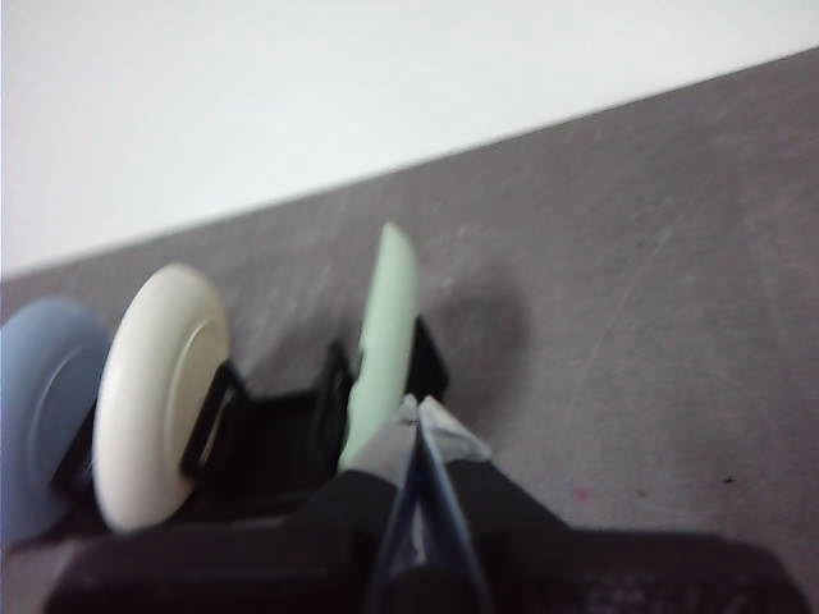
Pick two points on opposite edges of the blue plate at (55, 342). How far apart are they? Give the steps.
Actual size ≈ 18.1 cm
Opposite edges: (55, 298), (55, 523)
Size in pixels = 523 − 298 = 225 px
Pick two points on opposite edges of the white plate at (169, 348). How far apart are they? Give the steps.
Actual size ≈ 18.3 cm
Opposite edges: (120, 530), (191, 269)
Size in pixels = √((191 − 120)² + (530 − 269)²) = 270 px
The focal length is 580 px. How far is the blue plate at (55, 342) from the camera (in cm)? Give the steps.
Depth = focal length × actual size ÷ size in pixels = 580 × 18.1 ÷ 225 = 46.7 cm
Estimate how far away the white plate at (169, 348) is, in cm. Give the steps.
Depth = focal length × actual size ÷ size in pixels = 580 × 18.3 ÷ 270 = 39.3 cm
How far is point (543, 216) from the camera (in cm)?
61.2
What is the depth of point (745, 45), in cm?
68.0
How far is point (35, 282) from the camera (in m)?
0.90
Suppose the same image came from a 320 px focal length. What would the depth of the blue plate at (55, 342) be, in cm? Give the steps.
Depth = focal length × actual size ÷ size in pixels = 320 × 18.1 ÷ 225 = 25.7 cm
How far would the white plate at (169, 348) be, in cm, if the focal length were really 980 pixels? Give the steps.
Depth = focal length × actual size ÷ size in pixels = 980 × 18.3 ÷ 270 = 66.4 cm
